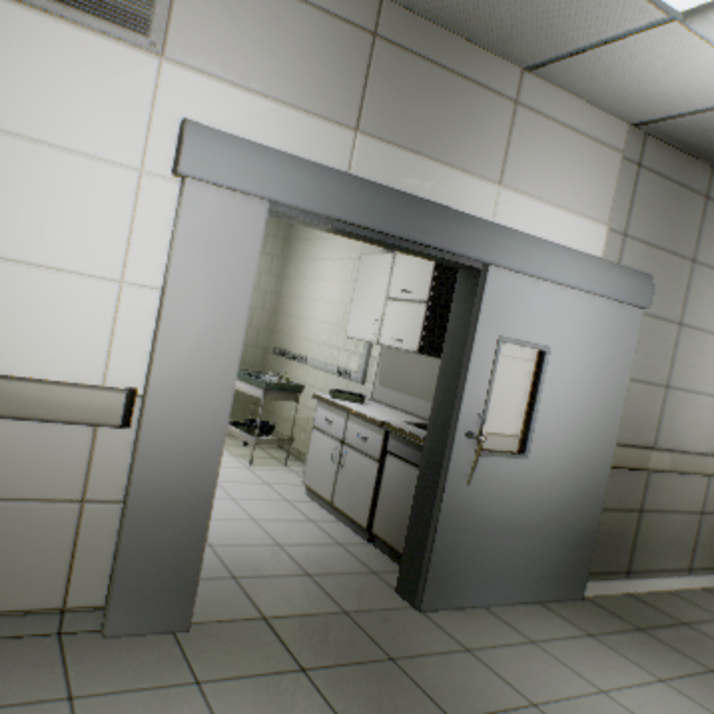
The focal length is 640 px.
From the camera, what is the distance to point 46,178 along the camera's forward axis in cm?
265

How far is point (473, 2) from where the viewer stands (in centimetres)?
313

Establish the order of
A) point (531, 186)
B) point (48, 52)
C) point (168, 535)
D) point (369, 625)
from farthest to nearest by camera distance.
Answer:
point (531, 186), point (369, 625), point (168, 535), point (48, 52)

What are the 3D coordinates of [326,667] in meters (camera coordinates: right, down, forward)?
(-0.15, 1.47, 3.04)

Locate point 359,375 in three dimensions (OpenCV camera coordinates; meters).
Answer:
(0.03, 0.19, 6.35)

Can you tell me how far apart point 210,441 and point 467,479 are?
1635 mm

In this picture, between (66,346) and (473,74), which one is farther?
(473,74)

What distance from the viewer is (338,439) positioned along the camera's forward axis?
5.48 m

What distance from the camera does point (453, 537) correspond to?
153 inches

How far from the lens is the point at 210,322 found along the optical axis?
117 inches

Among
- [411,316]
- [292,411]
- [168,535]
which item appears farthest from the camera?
[292,411]

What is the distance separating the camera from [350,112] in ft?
10.7

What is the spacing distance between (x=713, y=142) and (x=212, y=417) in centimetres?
375

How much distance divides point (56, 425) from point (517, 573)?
2969 mm

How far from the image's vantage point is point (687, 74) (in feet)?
11.2

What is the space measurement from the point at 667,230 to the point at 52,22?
4046 mm

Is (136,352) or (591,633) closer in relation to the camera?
(136,352)

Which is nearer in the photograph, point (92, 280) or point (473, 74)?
point (92, 280)

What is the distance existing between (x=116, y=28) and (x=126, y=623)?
2.63 meters

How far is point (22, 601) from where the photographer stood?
9.27 feet

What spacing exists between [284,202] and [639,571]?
13.2 ft

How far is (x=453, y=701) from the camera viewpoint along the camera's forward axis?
116 inches

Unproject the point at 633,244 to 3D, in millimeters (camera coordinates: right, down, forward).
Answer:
(1940, -793, 4449)
